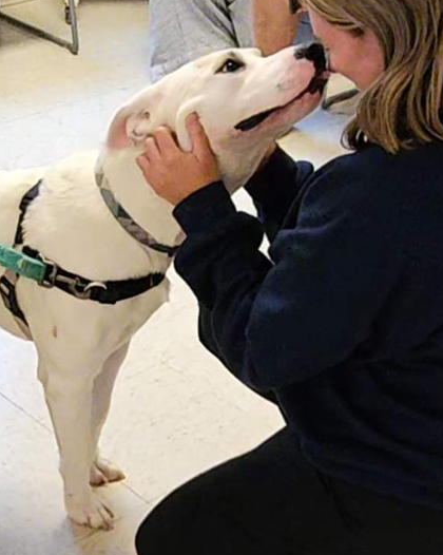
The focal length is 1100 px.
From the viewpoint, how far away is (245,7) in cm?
329

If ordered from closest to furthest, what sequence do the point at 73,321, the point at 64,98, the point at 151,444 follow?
the point at 73,321 → the point at 151,444 → the point at 64,98

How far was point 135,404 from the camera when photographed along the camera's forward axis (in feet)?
6.95

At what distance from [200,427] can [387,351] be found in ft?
2.55

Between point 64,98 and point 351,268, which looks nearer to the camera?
point 351,268

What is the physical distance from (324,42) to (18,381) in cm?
109

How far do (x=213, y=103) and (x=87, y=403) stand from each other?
1.69 ft

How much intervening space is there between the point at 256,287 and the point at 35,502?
70 cm

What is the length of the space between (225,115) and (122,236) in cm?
24

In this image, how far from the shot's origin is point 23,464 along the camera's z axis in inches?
76.4

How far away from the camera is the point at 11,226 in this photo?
1.64 meters

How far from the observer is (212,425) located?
2070 mm

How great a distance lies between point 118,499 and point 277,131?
0.75 meters

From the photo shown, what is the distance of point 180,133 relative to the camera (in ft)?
4.80

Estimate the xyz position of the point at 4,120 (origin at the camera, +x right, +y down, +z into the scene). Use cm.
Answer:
(-64, -46, 325)

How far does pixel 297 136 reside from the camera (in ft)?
10.7

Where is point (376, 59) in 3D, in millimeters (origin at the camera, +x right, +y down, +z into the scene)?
(181, -255, 1287)

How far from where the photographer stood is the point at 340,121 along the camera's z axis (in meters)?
3.38

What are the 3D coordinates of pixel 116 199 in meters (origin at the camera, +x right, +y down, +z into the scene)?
(-0.15, -0.11, 1.53)

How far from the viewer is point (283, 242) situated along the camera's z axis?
4.40 feet

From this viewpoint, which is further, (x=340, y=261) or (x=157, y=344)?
(x=157, y=344)

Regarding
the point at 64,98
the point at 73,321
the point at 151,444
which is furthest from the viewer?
the point at 64,98
